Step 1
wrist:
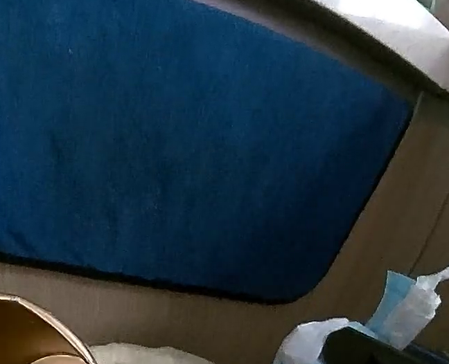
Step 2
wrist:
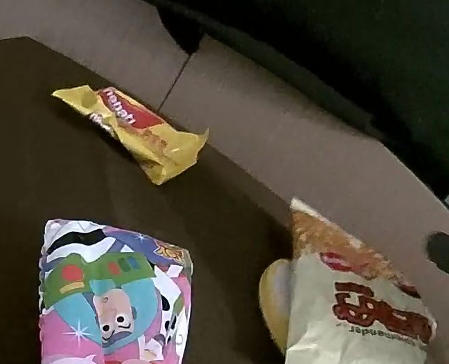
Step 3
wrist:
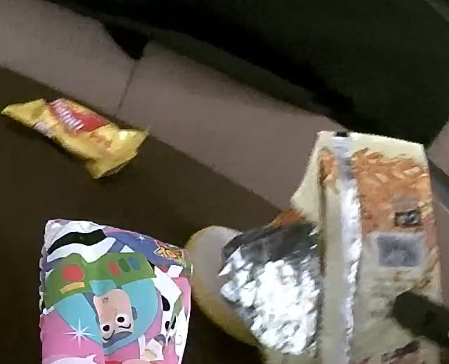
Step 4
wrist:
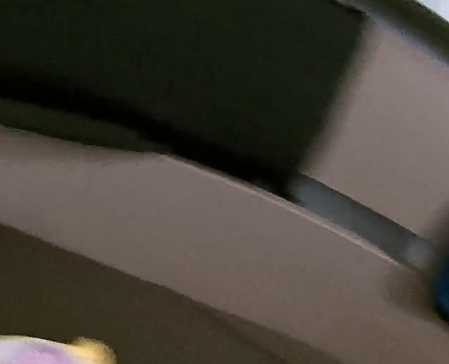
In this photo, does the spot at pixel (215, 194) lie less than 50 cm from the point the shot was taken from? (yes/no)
Yes

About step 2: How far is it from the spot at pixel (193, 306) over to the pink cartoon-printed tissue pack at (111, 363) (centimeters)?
12.1

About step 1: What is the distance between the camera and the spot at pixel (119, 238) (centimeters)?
27.4

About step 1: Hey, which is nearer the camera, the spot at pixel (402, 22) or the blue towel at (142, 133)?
blue towel at (142, 133)

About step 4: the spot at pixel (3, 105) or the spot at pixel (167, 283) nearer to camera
spot at pixel (3, 105)

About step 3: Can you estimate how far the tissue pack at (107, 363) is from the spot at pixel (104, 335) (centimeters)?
0.8

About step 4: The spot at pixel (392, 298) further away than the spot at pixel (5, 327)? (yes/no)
Yes

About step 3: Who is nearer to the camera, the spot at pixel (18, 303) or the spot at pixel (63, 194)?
spot at pixel (18, 303)

